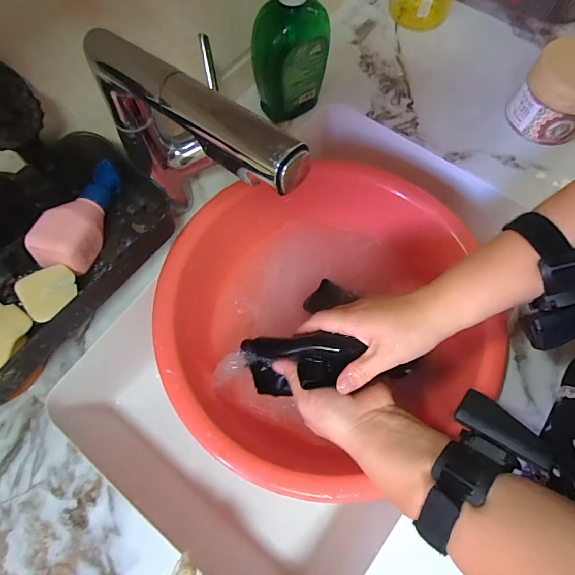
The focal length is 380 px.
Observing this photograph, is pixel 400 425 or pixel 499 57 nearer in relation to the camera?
pixel 400 425

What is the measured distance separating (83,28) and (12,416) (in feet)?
1.123

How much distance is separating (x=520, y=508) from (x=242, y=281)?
0.356m

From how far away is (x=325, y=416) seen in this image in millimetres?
333

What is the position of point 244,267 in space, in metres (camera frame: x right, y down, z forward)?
(-0.055, -0.025, 0.490)

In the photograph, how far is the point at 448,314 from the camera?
31.0cm

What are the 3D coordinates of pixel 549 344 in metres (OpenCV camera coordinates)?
(0.218, 0.048, 0.316)

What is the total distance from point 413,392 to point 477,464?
14.0cm

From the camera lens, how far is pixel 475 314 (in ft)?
1.001

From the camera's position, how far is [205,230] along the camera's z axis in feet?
1.463

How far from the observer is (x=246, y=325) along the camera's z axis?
47.7 cm

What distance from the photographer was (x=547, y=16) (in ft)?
1.764

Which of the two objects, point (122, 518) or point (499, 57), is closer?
point (122, 518)

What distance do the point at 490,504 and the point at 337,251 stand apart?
336 mm

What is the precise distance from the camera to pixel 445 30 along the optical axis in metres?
0.568

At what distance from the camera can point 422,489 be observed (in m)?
0.265

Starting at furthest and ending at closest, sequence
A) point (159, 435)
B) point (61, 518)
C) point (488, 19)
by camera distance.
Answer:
point (488, 19) → point (159, 435) → point (61, 518)

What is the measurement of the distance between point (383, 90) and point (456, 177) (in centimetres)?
16.1

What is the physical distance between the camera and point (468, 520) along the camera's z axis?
0.240 meters

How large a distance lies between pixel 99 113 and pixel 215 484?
0.405m

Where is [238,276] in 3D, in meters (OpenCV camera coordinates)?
(-0.063, -0.015, 0.487)

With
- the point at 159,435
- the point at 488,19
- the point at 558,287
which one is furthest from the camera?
the point at 488,19
